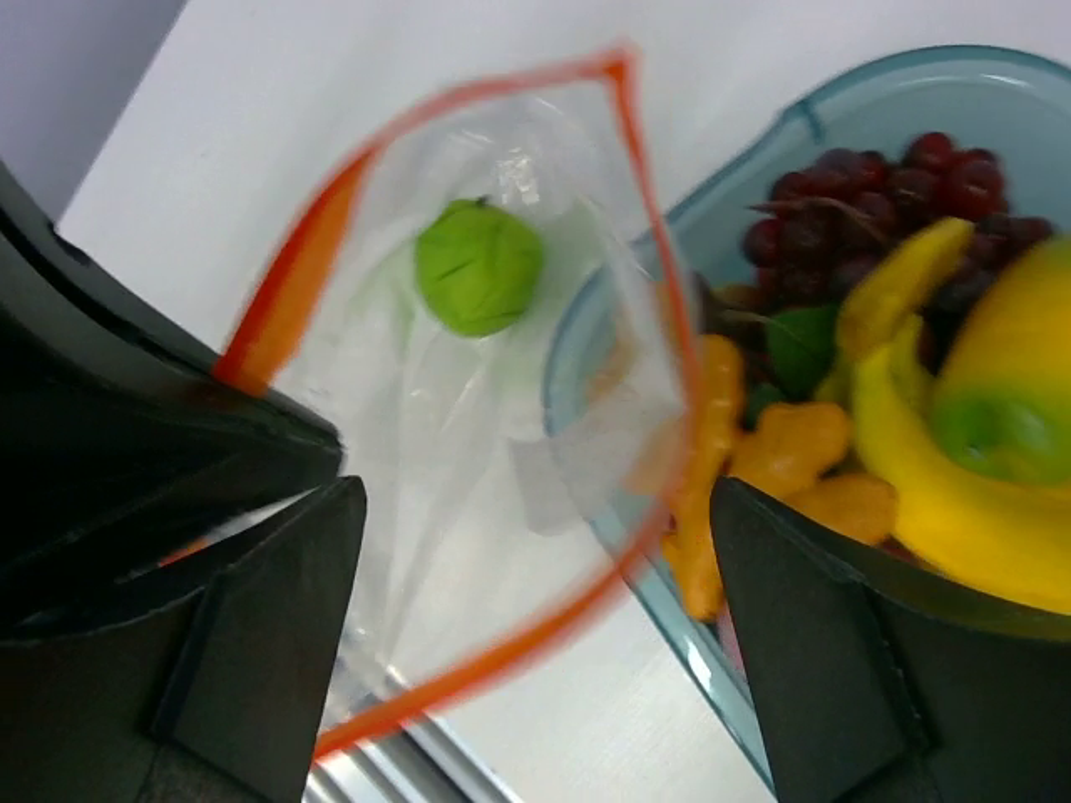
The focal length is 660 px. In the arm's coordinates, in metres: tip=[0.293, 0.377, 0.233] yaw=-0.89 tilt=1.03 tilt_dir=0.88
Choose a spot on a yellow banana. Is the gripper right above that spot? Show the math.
Yellow banana: at (937, 485)
Where the gripper would land: (668, 491)
Error right in the image ≈ 0.107 m
Error up in the image ≈ 0.001 m
Image right, in the arm's axes = (cos(yaw), sin(yaw)) = (cos(-0.89), sin(-0.89)) = (0.629, -0.777)
Image up, in the arm's axes = (-sin(yaw), cos(yaw)) = (0.777, 0.629)
Move = error right × image right + error up × image up = 0.107 × (0.629, -0.777) + 0.001 × (0.777, 0.629) = (0.068, -0.083) m
Target = tip + move = (0.293, 0.377) + (0.068, -0.083) = (0.361, 0.294) m
Distance to move = √(0.068² + (-0.083)²) = 0.107 m
Lined up (within 0.02 m)? 0.107 ≥ 0.02, so no
